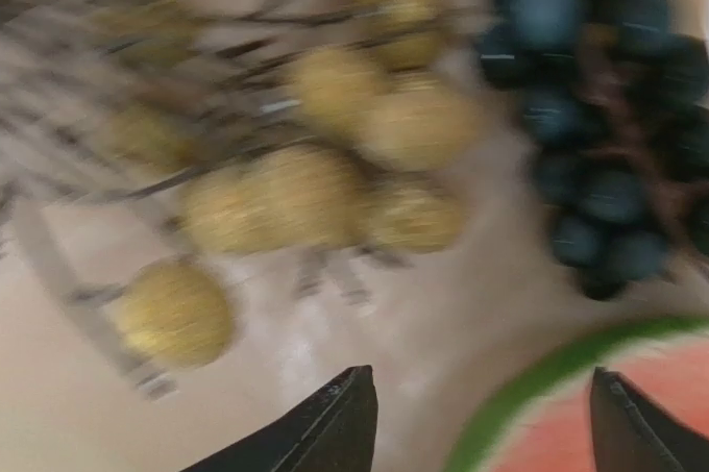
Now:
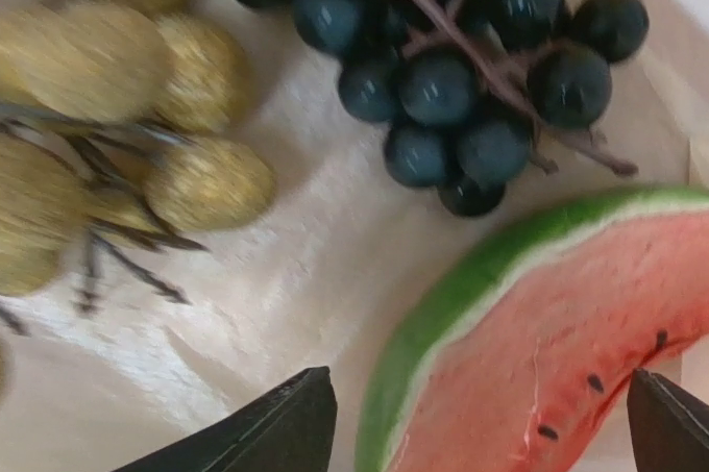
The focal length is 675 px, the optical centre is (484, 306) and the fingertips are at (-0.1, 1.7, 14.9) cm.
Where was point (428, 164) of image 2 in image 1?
[581, 248]
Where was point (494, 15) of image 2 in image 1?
[670, 147]
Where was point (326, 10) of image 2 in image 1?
[554, 108]
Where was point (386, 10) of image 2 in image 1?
[590, 119]
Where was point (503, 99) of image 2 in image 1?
[658, 216]
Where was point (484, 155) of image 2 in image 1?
[628, 255]
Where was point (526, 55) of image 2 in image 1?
[685, 187]
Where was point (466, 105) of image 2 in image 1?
[632, 212]
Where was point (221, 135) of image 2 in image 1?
[435, 177]
